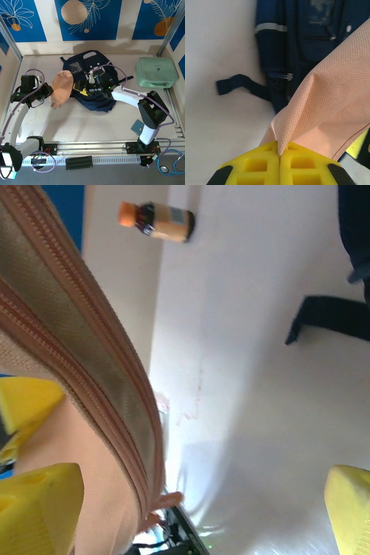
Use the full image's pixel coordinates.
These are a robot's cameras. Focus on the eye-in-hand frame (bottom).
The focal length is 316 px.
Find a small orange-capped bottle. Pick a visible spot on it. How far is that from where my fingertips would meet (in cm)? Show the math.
Where the fingertips would meet: at (204, 479), depth ≈ 9.4 cm
Small orange-capped bottle: at (157, 219), depth ≈ 42.0 cm
Forward = object depth - fingertip depth = 42.0 - 9.4 = 32.6 cm
Right of the fingertips ≈ -5.7 cm
Down from the fingertips ≈ -22.8 cm
Distance = √(forward² + right² + down²) = √(32.6² + (-5.7)² + (-22.8)²) = 40.2 cm
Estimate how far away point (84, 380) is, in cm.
9.5
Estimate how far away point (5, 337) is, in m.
0.079
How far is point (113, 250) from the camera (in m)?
0.551
